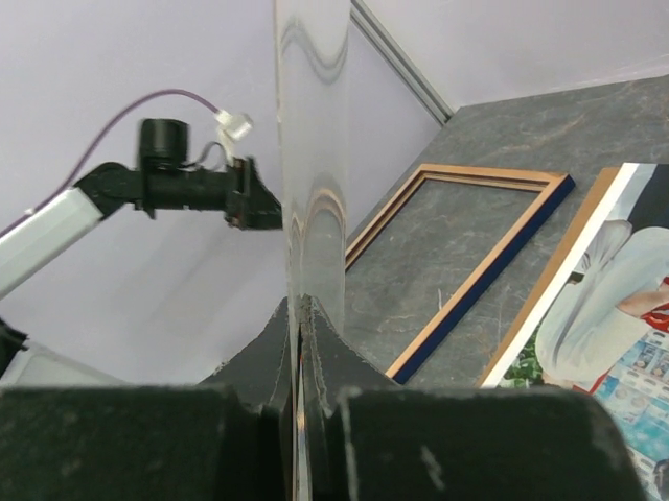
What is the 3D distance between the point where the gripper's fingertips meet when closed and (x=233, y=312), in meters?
0.83

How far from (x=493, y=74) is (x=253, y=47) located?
0.44 metres

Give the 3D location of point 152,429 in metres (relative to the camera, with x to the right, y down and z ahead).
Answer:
(-0.013, 0.013, 0.031)

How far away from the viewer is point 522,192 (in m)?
0.61

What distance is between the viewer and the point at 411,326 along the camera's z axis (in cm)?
59.5

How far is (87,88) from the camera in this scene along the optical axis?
0.77 m

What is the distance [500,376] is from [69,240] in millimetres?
512

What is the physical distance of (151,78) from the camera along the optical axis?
31.57 inches

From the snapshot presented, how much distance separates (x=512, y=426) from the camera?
0.03m

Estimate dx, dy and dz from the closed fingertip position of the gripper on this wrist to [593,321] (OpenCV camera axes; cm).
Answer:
(22.1, 4.0, 23.0)

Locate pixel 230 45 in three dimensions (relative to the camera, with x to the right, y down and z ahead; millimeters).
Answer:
(-197, -388, 839)

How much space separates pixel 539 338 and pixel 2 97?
87.9 centimetres

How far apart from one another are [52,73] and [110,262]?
348mm

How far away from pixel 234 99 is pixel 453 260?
524mm

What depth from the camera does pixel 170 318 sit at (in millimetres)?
899

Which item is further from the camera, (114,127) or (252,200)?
(114,127)

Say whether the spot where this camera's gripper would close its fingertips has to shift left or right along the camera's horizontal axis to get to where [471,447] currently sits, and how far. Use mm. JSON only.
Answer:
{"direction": "right", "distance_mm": 21}

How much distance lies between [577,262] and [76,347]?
85.6 cm

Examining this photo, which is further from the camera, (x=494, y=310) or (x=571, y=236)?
(x=494, y=310)

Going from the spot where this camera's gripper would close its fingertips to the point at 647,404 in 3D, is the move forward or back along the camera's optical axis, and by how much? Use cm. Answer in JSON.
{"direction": "forward", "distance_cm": 16.6}

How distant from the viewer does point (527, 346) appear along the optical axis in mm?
414

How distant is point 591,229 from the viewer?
42.9 cm

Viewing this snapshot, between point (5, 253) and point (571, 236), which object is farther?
point (5, 253)

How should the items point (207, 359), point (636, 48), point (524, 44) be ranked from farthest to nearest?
point (207, 359) > point (524, 44) > point (636, 48)

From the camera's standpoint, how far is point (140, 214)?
2.753 feet

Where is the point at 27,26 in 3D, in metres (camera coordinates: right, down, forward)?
(-0.516, -0.378, 0.721)

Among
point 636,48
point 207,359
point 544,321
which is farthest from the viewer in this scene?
point 207,359
